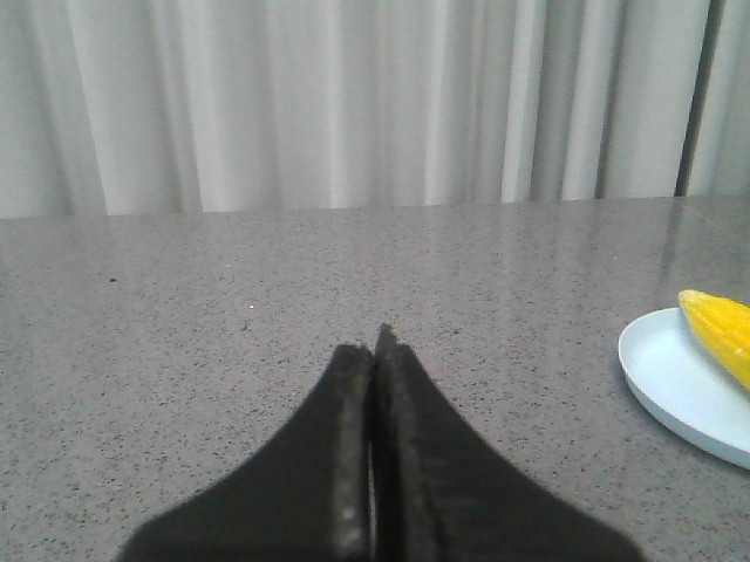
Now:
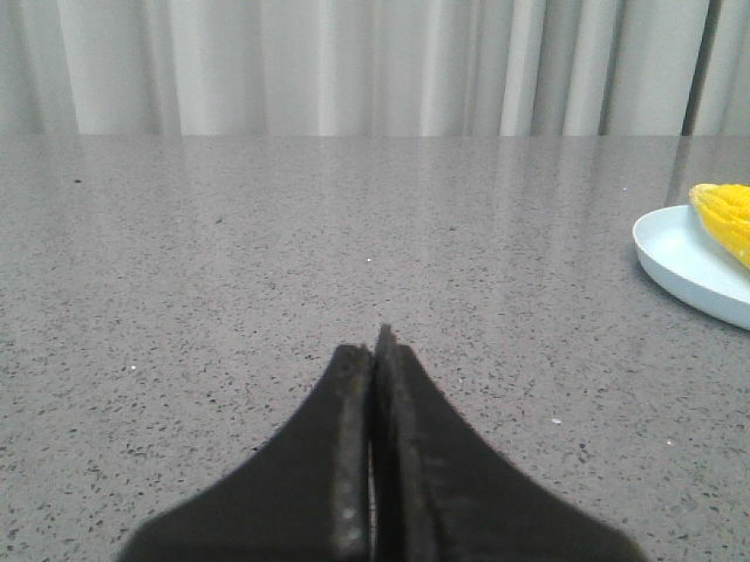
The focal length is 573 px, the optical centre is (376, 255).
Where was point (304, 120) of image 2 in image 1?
[315, 193]
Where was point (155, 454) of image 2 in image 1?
out of view
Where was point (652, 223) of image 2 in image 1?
[637, 331]
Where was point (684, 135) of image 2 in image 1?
[678, 195]
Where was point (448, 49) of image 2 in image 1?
[449, 125]
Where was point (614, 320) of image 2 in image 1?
[602, 448]
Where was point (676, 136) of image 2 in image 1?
[671, 196]
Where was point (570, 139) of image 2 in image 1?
[568, 204]
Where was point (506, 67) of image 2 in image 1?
[505, 137]
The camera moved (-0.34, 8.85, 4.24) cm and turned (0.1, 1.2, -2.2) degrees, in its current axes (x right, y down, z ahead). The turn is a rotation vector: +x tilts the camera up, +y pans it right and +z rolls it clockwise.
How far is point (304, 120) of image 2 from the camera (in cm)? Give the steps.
Match in image 1: (315, 193)
Lens distortion: small
With the camera's turn undone = (315, 193) rotated by (-0.1, -1.2, 2.2) degrees = (305, 191)
Parallax in y = 191 - 120 = 71 px
Pixels from centre = 191 - 255 = -64 px
Depth = (focal length * move down - pixels from centre * move ahead) / parallax = (573 * 8.85 - (-64) * 4.24) / 71 = (5071.05 - (-271.36)) / 71 = 5342.41 / 71 = 75.2 cm
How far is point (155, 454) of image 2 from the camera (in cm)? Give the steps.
Match in image 1: out of view, so can't triangulate
Depth by eye ~ 21.8 cm
